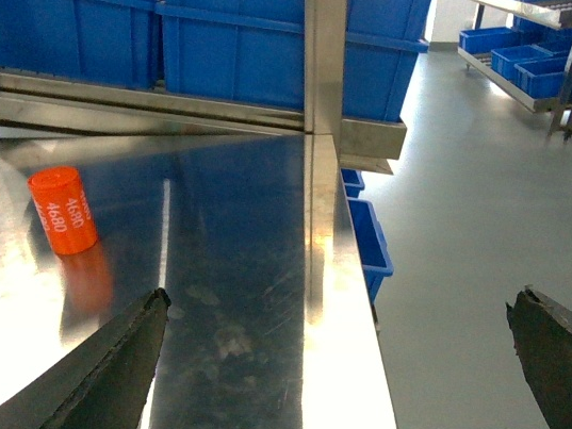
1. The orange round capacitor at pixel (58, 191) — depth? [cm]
Around 42 cm.
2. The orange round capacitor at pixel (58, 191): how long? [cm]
It comes to about 9 cm.
